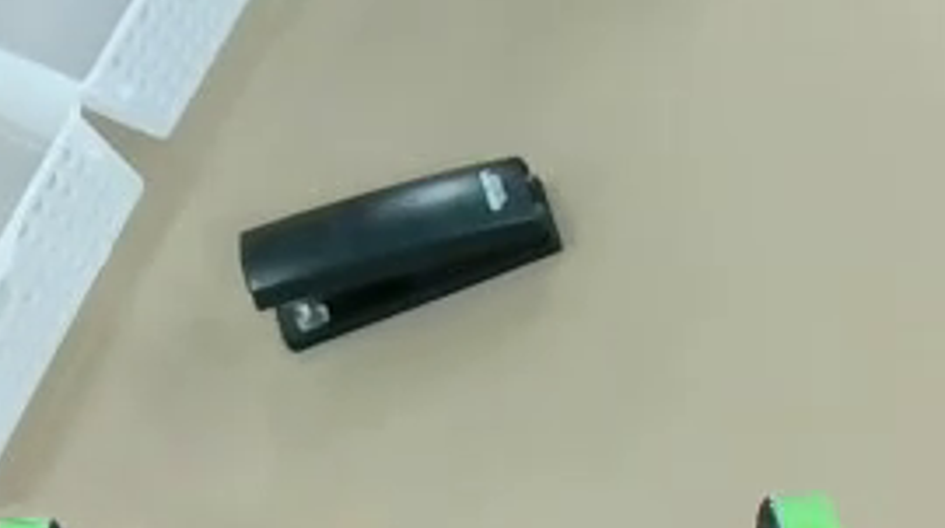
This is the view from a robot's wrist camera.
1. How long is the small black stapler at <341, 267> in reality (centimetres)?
11.5 cm.
